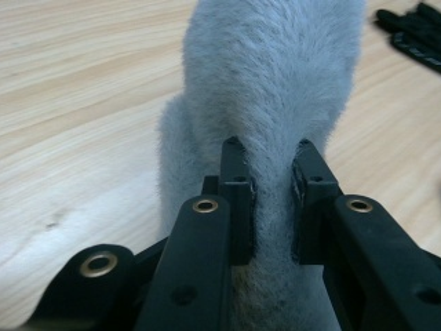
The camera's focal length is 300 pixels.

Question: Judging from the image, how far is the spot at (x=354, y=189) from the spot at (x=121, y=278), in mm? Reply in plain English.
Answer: It comes to 201 mm.

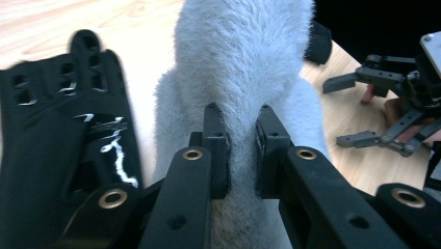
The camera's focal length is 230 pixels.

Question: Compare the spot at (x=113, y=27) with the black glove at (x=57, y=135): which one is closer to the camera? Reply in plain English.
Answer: The closer one is the black glove at (x=57, y=135).

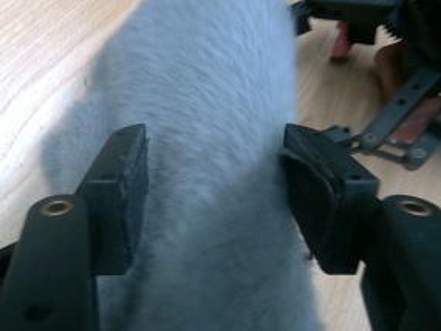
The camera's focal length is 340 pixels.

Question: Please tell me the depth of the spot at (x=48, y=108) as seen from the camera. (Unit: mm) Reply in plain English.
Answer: Its depth is about 166 mm.

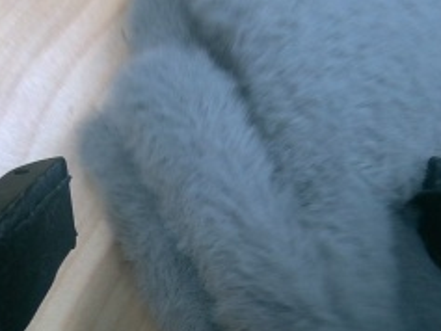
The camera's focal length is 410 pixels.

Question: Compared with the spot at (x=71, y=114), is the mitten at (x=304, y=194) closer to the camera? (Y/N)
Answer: Y.

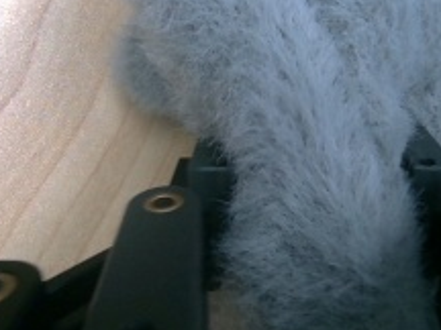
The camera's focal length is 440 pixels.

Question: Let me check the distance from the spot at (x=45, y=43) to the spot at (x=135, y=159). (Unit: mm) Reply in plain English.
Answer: Somewhere around 35 mm.

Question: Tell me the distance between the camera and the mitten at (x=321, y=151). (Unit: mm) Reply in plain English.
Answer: Around 81 mm.

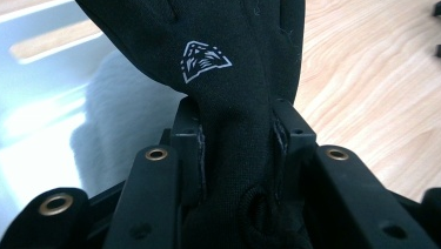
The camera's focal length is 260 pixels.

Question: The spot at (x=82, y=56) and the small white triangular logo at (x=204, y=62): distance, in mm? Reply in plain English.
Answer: About 186 mm, straight-line.

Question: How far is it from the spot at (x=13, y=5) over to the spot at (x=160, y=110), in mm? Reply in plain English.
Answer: Just about 196 mm.

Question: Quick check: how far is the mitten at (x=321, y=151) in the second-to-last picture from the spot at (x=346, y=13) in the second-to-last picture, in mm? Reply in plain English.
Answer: About 29 mm, straight-line.

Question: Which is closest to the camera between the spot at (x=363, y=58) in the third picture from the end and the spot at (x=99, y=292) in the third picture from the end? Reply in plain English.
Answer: The spot at (x=363, y=58) in the third picture from the end, by the look of it.

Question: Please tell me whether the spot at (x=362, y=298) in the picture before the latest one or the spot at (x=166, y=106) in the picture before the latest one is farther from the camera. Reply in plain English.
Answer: It's the spot at (x=166, y=106) in the picture before the latest one.

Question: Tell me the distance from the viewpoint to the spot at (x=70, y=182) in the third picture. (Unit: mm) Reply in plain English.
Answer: About 149 mm from the camera.

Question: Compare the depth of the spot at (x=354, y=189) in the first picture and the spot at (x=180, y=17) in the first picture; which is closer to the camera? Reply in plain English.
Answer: The spot at (x=354, y=189) in the first picture is closest.

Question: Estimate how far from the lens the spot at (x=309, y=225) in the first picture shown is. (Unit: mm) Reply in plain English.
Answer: Somewhere near 84 mm.

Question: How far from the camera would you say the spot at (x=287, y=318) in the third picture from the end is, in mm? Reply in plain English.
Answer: Looks like 78 mm.

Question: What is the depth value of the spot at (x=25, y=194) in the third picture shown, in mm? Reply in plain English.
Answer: 149 mm from the camera.

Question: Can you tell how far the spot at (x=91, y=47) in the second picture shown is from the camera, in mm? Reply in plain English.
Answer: About 218 mm from the camera.

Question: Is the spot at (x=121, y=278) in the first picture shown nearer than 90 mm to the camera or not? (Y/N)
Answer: Y.

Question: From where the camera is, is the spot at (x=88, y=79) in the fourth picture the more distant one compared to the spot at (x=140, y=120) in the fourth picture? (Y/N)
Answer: Y.

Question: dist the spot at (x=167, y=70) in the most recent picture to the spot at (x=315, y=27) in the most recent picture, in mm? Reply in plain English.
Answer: Around 322 mm, point to point.

